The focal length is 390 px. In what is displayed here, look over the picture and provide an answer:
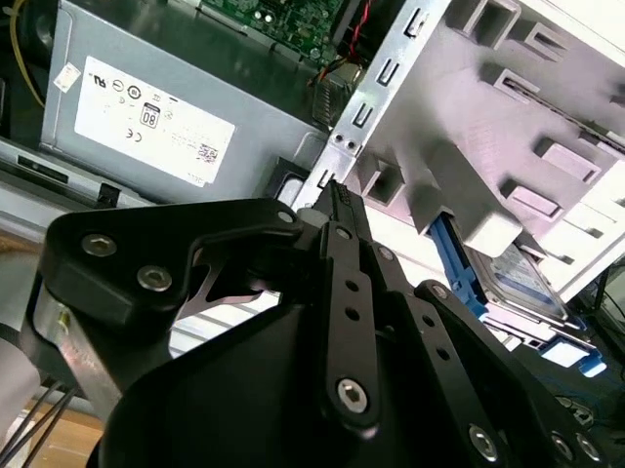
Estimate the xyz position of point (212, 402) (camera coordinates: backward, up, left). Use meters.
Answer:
(-0.060, -0.027, 0.015)

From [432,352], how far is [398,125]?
0.978 feet

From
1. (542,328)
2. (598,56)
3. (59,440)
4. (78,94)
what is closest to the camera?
(78,94)

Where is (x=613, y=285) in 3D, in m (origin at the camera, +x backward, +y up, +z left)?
(-1.281, -0.180, -1.014)

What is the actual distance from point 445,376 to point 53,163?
0.221 m

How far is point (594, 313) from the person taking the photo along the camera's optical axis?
108.1cm

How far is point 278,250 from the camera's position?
0.111m

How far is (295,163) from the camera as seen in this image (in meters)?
0.209

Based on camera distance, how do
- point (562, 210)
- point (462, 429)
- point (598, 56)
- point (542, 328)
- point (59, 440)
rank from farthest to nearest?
point (59, 440) > point (562, 210) > point (598, 56) > point (542, 328) > point (462, 429)

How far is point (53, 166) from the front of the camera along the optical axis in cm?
20.7

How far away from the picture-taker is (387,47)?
0.165 m

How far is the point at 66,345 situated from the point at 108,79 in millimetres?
160

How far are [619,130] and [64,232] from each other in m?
0.426

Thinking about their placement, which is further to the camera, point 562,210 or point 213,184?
point 562,210

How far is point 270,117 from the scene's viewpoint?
0.198 metres

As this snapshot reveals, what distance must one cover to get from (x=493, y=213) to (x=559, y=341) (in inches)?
4.59

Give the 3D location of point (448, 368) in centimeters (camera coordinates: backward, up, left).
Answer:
(-7.9, -2.8, -2.8)

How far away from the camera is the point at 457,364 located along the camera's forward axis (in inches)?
3.24

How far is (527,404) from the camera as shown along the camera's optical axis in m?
0.083

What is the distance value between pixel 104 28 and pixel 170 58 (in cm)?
3.1

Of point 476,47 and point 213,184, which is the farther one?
point 476,47

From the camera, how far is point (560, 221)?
1.310 feet

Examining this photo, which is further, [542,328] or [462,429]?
[542,328]
